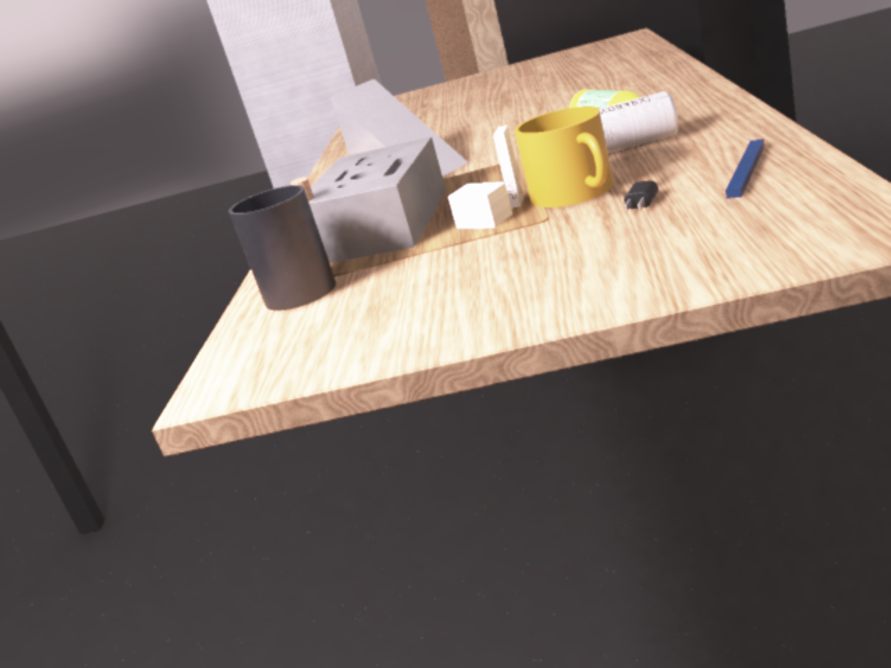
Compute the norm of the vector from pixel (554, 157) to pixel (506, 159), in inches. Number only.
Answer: 2
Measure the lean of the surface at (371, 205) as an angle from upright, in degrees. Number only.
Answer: 0
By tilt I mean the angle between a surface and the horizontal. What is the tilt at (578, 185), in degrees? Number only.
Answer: 89
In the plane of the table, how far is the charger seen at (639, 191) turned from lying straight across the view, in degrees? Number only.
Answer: 65
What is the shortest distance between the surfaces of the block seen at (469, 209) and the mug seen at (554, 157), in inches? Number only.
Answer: 1
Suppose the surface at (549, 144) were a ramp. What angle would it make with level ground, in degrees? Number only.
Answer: 90
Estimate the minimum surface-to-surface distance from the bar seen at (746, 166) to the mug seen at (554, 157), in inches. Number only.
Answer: 4
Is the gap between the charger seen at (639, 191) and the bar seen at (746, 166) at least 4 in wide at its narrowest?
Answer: nope
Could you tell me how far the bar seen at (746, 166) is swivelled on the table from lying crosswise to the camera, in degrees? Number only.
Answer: 64
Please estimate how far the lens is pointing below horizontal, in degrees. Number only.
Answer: 24
